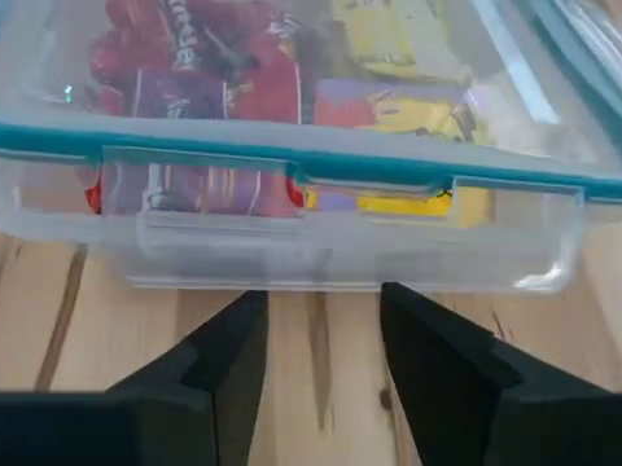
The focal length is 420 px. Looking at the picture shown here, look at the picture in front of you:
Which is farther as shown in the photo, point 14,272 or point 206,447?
point 14,272

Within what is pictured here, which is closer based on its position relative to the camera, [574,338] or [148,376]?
[148,376]

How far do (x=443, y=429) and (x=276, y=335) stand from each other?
123 millimetres

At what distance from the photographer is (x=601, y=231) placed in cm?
26.1

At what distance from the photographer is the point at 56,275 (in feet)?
0.599

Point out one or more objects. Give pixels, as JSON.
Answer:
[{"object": "tub", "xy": [305, 246]}]

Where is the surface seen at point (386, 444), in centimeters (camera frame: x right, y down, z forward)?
(3.2, 9.0, 17.9)

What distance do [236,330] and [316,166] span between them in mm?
72

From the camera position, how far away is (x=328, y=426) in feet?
0.585

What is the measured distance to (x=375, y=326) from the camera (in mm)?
203

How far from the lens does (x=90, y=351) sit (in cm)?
17.2

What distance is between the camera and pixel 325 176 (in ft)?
0.446

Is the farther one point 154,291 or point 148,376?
point 154,291

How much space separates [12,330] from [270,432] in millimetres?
116

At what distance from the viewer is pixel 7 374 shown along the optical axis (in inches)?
6.35

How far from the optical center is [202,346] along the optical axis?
6.8 centimetres

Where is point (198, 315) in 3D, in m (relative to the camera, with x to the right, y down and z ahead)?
(-0.051, 0.037, 0.188)

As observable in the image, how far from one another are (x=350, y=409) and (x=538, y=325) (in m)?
0.111
